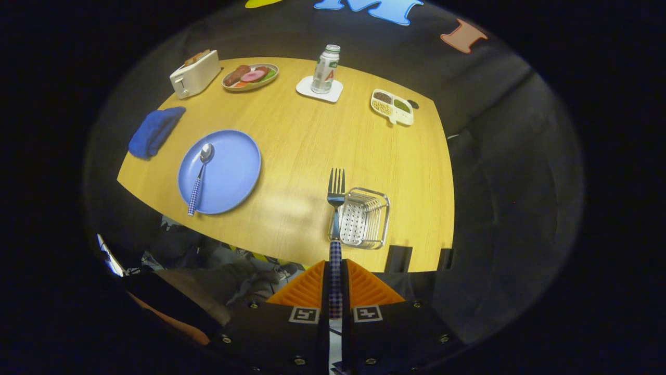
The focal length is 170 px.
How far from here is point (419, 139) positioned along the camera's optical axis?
0.449m

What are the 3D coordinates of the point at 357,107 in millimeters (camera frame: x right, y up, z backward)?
(59, 291, -436)

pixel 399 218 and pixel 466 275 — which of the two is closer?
pixel 399 218

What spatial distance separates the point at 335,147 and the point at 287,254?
0.948 feet

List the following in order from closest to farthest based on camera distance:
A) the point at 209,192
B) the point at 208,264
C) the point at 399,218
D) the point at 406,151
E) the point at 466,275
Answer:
1. the point at 209,192
2. the point at 399,218
3. the point at 406,151
4. the point at 466,275
5. the point at 208,264

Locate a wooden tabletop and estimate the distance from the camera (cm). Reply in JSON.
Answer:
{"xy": [312, 151], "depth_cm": 37.2}

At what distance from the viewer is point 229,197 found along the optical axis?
0.980 ft

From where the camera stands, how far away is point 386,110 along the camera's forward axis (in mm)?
436

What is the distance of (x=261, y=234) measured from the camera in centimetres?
30.7

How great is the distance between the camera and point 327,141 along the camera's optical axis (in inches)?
15.17

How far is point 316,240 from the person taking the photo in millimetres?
326

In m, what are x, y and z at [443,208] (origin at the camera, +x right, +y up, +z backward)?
(0.292, -0.045, -0.404)

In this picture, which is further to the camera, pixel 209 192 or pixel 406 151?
pixel 406 151

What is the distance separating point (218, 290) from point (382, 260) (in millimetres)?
610

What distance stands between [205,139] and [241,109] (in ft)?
0.489

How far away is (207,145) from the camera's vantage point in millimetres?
294

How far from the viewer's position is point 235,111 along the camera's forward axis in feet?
1.177

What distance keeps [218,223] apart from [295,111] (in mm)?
364
